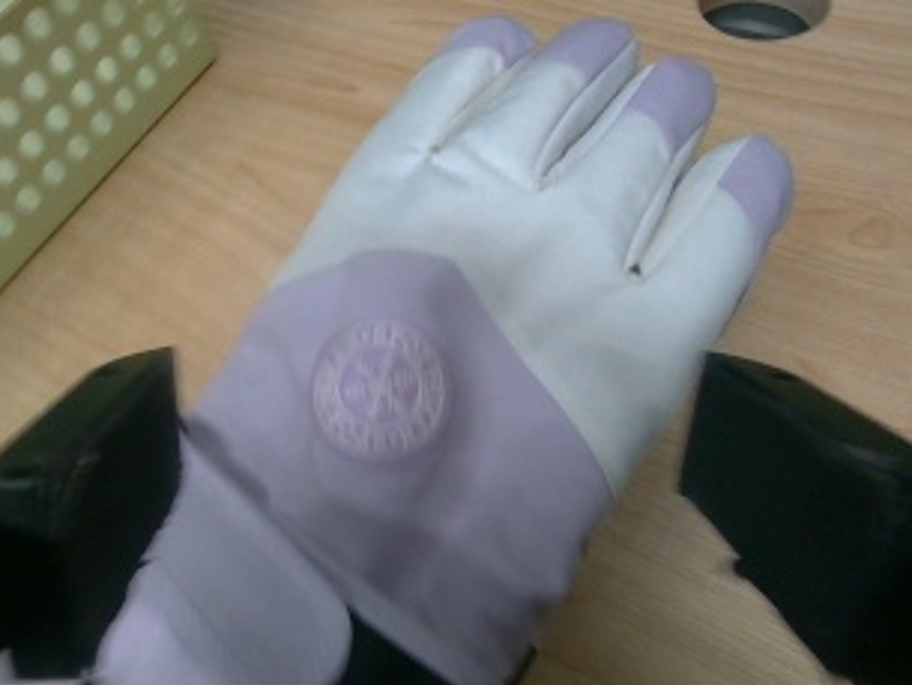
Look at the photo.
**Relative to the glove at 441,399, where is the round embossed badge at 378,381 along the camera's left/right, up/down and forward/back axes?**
left by 1.3 cm, up by 0.4 cm, back by 0.2 cm

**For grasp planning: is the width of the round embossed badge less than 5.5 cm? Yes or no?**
yes

